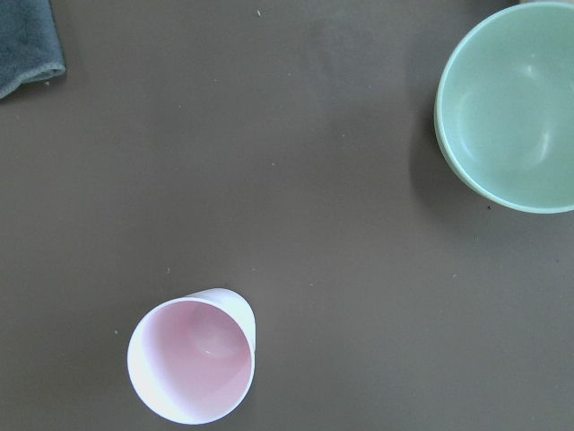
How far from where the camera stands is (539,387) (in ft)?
1.039

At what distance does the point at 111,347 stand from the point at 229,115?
21.0cm

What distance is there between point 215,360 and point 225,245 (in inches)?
3.54

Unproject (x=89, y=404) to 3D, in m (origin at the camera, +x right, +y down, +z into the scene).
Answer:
(-0.162, 0.155, 0.337)

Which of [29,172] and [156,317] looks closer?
[156,317]

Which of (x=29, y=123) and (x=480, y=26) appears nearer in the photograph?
(x=480, y=26)

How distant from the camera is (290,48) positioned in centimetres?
32.4

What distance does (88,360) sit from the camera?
0.337 metres

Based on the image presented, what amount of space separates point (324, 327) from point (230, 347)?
0.076 meters

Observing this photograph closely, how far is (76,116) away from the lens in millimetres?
334

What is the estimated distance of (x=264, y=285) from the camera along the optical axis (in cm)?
32.8

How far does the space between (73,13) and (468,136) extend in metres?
0.325

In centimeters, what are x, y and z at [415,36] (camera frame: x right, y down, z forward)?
(9.8, -13.6, 31.8)

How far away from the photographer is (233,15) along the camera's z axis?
0.326m

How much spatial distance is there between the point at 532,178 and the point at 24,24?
403 mm

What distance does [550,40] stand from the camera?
0.279 m

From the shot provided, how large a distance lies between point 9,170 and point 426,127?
0.336 meters

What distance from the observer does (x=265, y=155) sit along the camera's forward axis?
0.326m

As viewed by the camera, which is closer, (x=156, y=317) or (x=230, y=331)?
(x=156, y=317)

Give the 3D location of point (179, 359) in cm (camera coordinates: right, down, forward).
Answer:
(-7.9, 10.6, 30.3)

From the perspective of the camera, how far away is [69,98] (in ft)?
1.097
